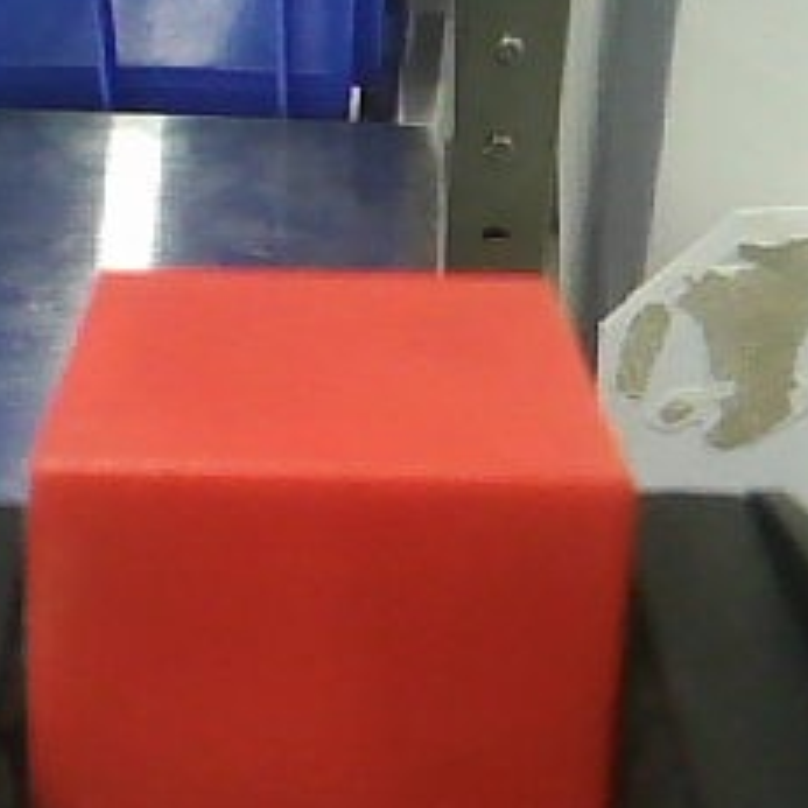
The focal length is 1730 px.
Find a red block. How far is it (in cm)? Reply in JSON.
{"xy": [334, 512], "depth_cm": 9.6}
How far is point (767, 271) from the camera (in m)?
0.848
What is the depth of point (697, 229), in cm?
88.8
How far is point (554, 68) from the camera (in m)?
0.741
